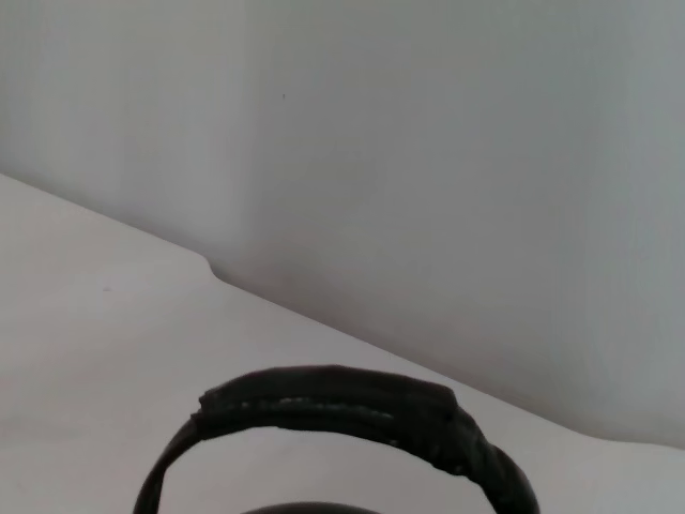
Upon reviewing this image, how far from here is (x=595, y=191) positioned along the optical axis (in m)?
0.378

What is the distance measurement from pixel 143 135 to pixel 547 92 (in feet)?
1.247

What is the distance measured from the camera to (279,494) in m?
0.325

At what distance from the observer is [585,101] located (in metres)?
0.366

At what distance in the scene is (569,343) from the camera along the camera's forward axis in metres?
0.416

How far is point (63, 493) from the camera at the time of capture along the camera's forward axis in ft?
1.017

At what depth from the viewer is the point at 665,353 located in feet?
1.263

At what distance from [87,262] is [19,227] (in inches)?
4.55

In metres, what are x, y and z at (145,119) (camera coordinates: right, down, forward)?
(-0.187, -0.127, 0.595)

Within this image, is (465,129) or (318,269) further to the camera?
(318,269)

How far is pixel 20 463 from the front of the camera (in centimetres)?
32.6

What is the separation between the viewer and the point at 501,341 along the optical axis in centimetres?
44.3

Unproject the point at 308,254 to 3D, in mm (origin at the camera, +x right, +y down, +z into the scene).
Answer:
(-33, -4, 524)

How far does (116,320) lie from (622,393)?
13.50 inches

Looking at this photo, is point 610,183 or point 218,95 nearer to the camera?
point 610,183

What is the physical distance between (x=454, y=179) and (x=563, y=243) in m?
0.081

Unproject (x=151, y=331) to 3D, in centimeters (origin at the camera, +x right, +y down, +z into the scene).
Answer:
(-13.8, 5.1, 45.3)

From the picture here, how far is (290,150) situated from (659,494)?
0.334 meters

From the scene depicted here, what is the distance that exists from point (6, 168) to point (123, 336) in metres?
0.459

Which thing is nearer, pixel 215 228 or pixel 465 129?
pixel 465 129

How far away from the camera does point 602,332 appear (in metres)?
0.402

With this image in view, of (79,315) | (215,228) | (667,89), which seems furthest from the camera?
(215,228)

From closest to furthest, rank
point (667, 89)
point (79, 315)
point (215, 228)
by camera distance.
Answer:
point (667, 89) → point (79, 315) → point (215, 228)
